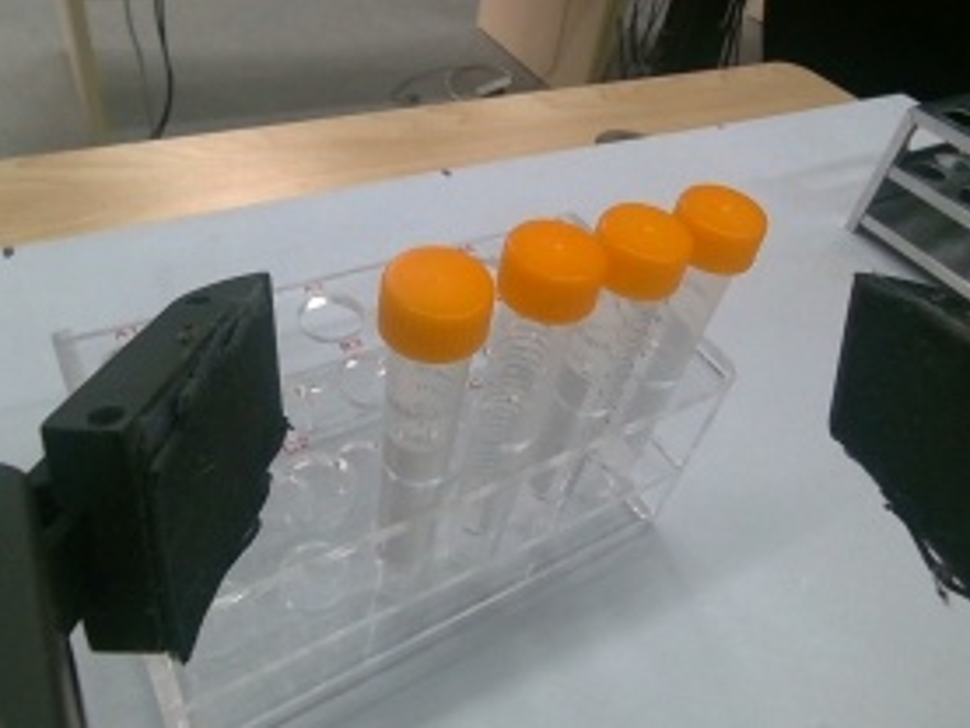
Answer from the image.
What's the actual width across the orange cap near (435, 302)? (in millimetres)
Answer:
20 millimetres
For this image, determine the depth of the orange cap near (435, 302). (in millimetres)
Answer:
132 millimetres
